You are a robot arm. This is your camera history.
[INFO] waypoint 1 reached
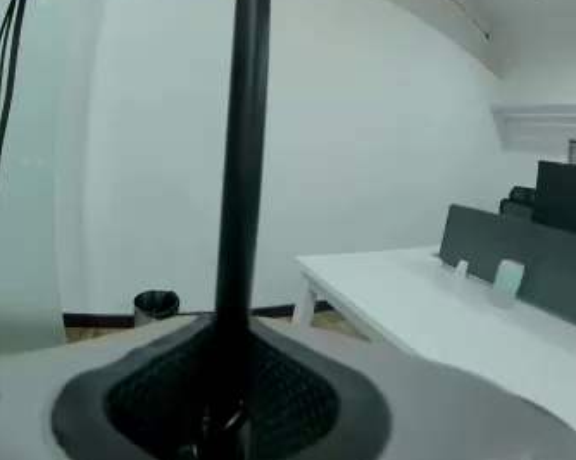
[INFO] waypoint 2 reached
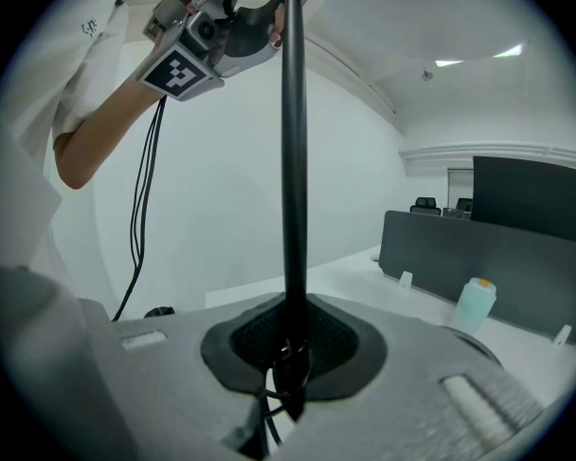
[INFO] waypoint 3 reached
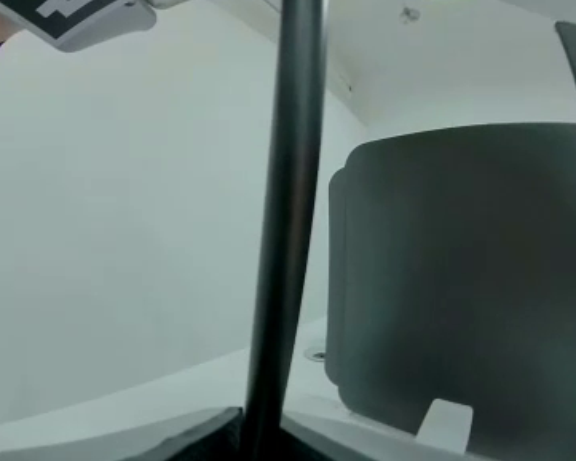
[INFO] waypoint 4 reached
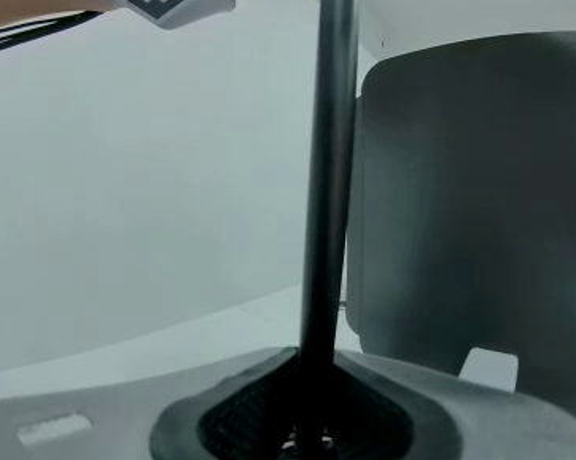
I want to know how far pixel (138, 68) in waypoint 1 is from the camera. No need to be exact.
Around 1.0 m.

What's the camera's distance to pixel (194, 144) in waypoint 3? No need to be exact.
Around 1.1 m.

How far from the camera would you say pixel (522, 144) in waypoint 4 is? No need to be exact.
Around 0.1 m.

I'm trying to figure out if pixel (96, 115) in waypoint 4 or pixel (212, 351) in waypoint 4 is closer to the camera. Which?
Pixel (212, 351) in waypoint 4.

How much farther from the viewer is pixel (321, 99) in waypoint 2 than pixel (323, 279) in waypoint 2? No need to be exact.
Around 0.7 m.

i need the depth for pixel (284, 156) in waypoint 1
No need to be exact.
Around 1.6 m.

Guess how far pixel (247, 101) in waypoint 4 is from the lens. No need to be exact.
Around 1.1 m.

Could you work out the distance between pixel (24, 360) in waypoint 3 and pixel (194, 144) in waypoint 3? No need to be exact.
Around 1.2 m.

